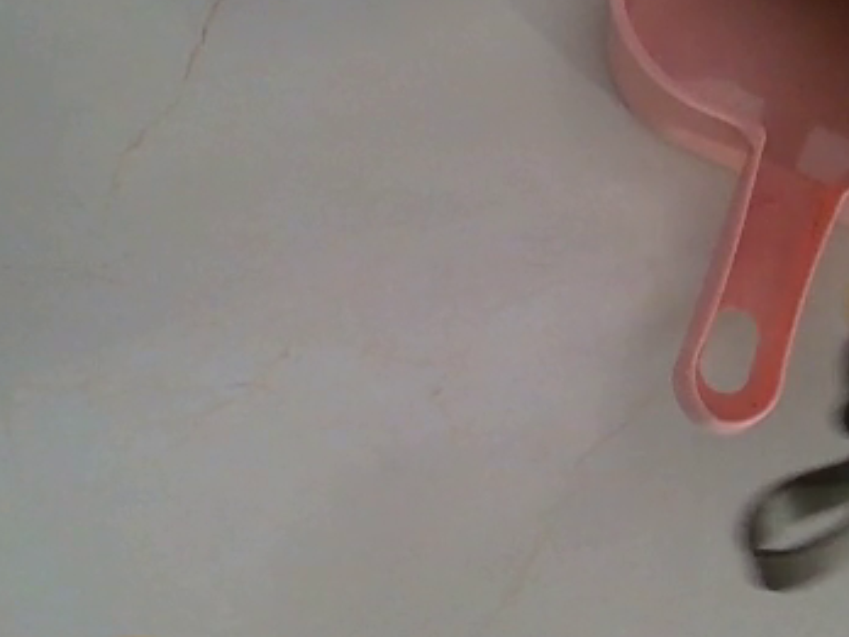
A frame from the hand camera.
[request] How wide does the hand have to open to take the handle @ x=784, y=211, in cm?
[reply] Somewhere near 2.6 centimeters.
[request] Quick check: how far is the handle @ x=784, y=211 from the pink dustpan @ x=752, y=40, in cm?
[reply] approx 5.9 centimeters
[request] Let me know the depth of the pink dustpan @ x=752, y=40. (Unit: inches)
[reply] Close to 11.5 inches.
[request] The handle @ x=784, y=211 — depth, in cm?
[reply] It's 26.8 centimeters away.
